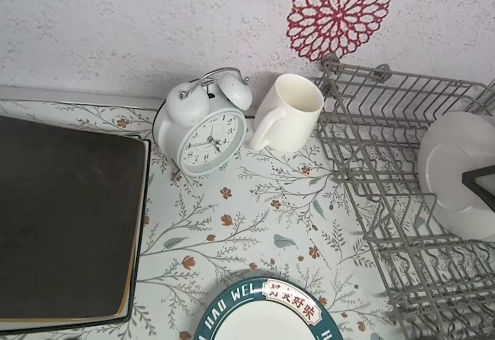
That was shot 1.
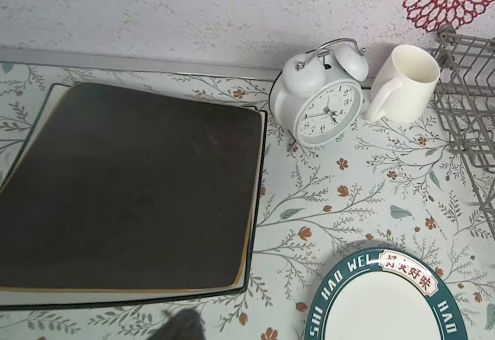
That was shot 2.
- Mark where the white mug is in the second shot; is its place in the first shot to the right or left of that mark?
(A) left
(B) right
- (A) left
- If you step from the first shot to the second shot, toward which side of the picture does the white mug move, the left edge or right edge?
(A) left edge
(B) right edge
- (B) right edge
